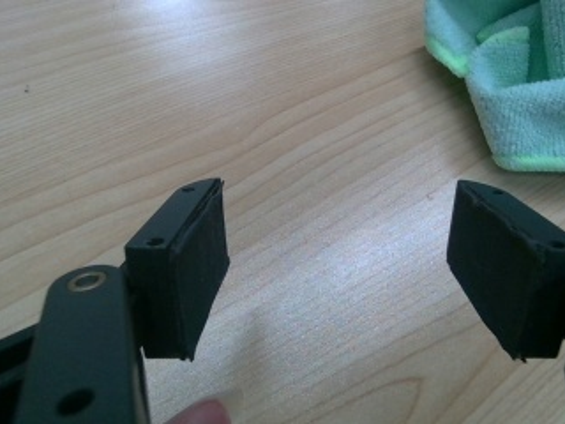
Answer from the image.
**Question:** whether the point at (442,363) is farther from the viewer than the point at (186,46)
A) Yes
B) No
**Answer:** B

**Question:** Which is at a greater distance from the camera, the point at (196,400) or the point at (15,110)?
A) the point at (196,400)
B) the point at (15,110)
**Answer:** B

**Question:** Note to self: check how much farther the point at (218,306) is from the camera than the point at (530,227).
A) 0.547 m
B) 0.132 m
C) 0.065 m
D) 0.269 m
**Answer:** C

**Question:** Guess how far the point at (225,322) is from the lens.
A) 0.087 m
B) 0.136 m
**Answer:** B

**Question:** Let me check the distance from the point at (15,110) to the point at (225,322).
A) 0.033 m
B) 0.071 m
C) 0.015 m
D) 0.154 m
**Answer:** D

